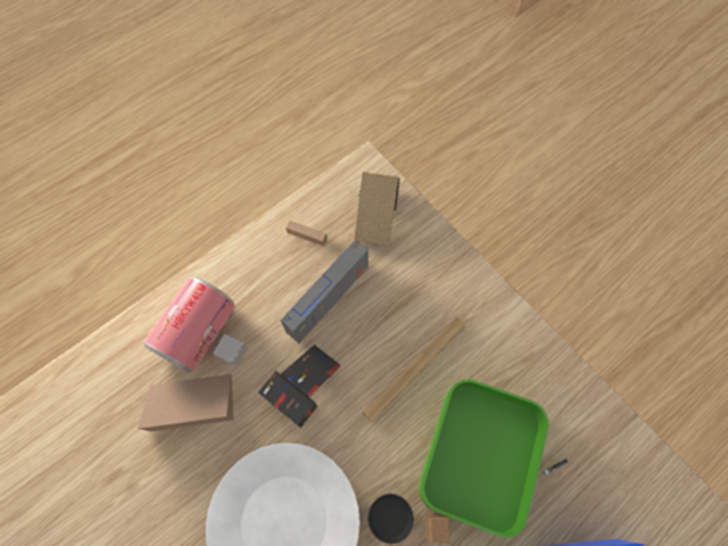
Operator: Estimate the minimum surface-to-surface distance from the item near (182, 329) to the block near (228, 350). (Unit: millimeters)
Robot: 8
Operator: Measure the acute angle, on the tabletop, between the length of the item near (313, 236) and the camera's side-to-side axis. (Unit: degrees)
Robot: 21
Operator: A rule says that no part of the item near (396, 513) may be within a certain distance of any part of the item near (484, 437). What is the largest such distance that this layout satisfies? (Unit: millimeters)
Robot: 17
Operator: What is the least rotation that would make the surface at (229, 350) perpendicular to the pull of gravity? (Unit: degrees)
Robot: 1
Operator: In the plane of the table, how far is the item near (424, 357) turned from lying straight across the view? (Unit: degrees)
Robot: 45
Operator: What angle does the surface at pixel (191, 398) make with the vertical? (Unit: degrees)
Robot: 55
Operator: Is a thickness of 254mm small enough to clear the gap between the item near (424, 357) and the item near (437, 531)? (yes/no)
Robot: No.
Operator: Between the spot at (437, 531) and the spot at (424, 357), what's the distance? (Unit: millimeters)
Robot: 216
